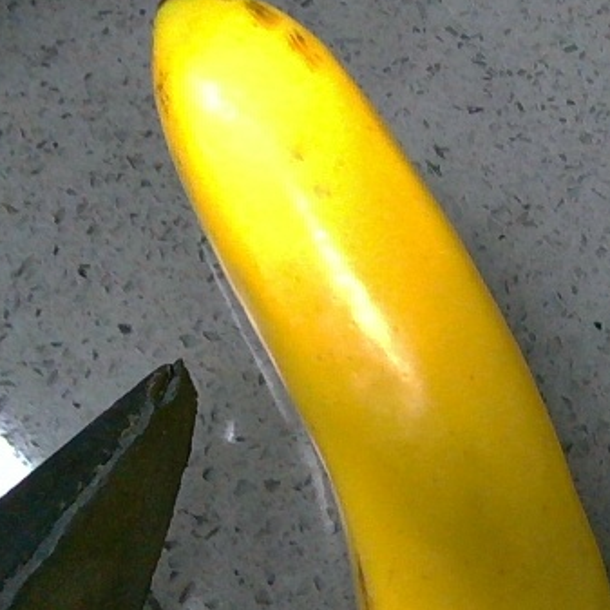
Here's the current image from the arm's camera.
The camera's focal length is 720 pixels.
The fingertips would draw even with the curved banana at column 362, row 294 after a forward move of 13 mm.
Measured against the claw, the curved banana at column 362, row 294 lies left.
